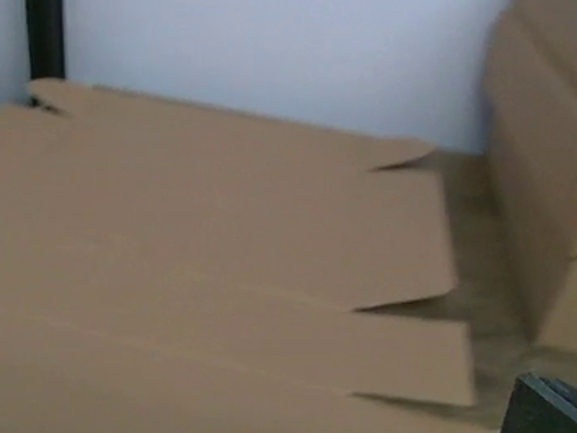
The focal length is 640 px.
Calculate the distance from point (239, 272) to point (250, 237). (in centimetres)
That's roughly 4 cm.
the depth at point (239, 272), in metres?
Its depth is about 0.39 m.
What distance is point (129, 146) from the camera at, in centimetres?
That's 51 cm.
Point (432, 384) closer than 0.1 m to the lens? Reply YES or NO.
NO
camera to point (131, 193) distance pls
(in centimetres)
The camera is 44 cm from point (131, 193).
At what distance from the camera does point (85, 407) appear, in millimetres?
It's 293 mm away.
